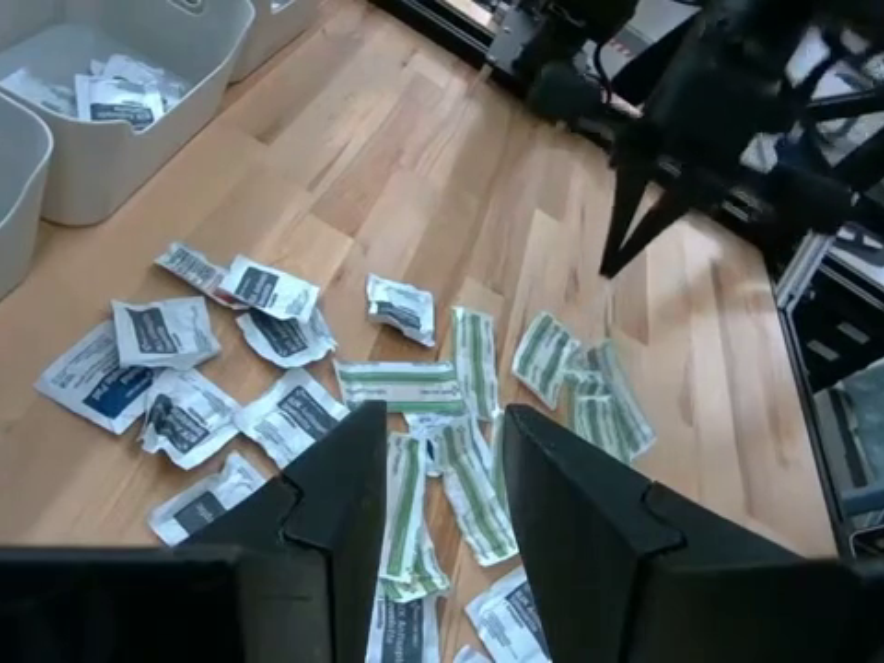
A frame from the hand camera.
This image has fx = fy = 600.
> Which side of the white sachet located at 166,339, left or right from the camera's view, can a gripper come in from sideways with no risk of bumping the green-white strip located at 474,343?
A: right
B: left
B
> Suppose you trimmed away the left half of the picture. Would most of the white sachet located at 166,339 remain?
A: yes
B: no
B
